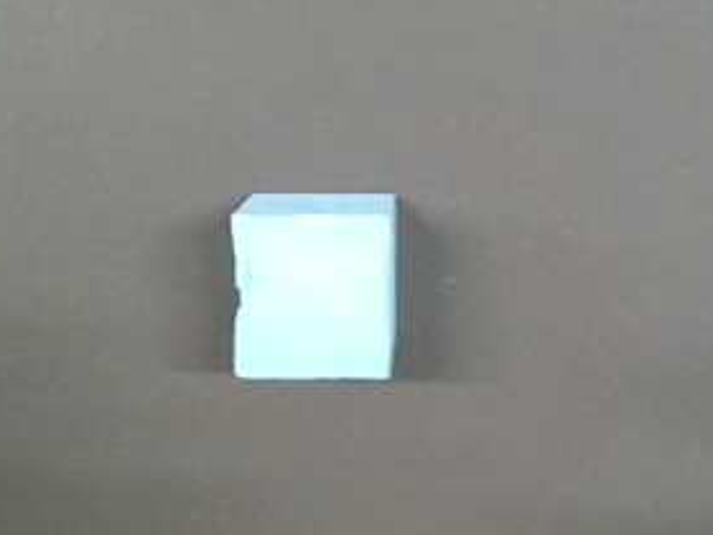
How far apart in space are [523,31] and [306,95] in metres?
0.089

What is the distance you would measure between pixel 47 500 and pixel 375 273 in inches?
7.84

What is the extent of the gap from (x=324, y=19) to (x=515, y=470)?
0.209m

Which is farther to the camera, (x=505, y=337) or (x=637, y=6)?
(x=505, y=337)

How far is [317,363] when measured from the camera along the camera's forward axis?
366 mm

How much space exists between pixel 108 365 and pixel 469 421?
0.160 meters

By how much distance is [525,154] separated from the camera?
406 mm

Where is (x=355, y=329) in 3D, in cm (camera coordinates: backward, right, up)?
(-36.3, 0.0, -2.4)

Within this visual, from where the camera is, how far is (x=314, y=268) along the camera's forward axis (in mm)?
360

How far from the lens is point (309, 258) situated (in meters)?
0.359

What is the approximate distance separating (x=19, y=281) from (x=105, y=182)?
0.191 ft

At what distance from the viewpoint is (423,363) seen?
1.397 feet

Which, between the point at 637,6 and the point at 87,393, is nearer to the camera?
the point at 637,6

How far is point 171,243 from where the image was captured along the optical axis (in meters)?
0.418

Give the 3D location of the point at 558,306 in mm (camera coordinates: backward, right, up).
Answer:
(-419, 86, -17)

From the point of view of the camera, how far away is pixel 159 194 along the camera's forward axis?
1.358ft

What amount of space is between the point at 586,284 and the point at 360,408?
0.366ft

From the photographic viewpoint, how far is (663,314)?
41.8 centimetres

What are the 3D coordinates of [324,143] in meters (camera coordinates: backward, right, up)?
(-0.407, -0.013, 0.049)

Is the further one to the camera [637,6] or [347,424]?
[347,424]

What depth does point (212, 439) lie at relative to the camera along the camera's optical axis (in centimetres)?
43.5
